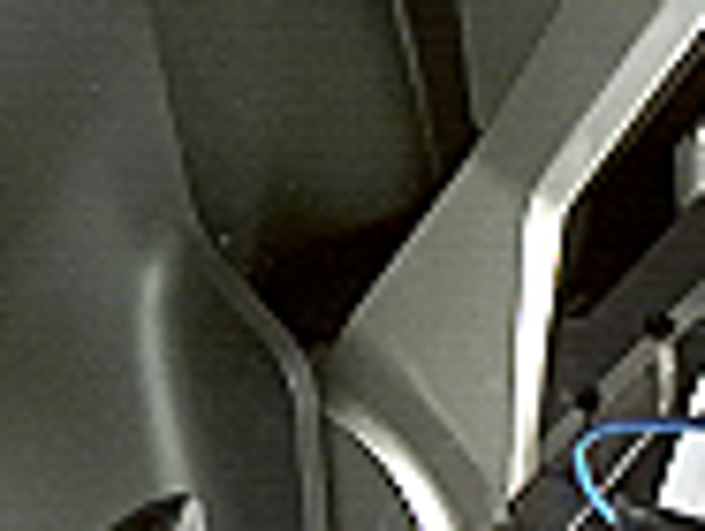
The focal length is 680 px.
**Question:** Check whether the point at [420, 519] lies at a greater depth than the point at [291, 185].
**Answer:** nope

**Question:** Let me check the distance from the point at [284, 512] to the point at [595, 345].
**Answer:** I get 123 millimeters.

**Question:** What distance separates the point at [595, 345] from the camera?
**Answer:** Depth: 206 millimeters.

